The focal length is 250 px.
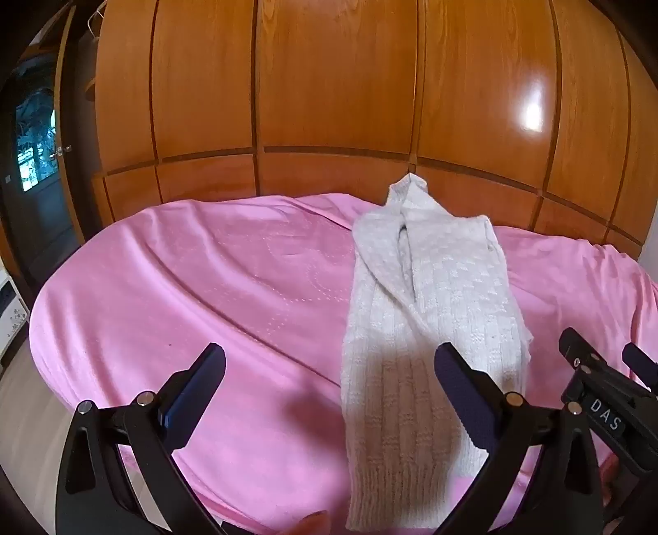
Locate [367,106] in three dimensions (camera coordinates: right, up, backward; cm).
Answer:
(9.0, 40.5, -51.0)

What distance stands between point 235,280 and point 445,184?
54.3 cm

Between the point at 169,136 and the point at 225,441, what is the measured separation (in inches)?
34.29

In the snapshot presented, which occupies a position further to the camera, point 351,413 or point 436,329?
point 436,329

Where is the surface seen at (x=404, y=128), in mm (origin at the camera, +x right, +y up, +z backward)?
(180, 353, -523)

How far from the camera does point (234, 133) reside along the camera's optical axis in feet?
1.974

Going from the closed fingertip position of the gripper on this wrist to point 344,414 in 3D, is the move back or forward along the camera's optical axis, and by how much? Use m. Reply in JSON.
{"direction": "forward", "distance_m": 0.071}

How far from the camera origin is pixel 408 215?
500mm

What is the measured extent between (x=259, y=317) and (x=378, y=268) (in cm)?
16.8

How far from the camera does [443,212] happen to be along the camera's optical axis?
0.503 meters

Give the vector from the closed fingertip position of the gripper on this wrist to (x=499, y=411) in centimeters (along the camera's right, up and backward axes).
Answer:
(5.2, -0.7, 7.4)

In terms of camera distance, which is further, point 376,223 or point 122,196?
point 122,196

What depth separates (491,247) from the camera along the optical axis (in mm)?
377

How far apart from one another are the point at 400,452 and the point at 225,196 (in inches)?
30.60

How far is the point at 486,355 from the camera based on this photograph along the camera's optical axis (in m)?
0.200

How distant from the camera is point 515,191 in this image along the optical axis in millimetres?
525

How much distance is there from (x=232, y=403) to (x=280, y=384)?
0.174 ft

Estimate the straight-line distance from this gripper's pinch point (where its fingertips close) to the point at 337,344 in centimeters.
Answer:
16.1

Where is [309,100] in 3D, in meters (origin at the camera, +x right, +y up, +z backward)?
(-0.050, 0.435, -0.524)

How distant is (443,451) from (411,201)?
19.77 inches

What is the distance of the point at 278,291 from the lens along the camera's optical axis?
1.168ft

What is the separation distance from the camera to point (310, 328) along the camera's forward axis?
0.303 metres

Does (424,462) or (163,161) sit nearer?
(424,462)

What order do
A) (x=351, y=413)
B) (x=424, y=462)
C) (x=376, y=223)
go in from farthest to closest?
1. (x=376, y=223)
2. (x=351, y=413)
3. (x=424, y=462)

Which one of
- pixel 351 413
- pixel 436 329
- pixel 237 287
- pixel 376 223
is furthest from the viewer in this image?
pixel 376 223

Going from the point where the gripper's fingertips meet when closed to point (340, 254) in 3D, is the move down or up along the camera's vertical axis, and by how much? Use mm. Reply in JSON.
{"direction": "up", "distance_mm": 68}

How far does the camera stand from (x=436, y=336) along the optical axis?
9.36 inches
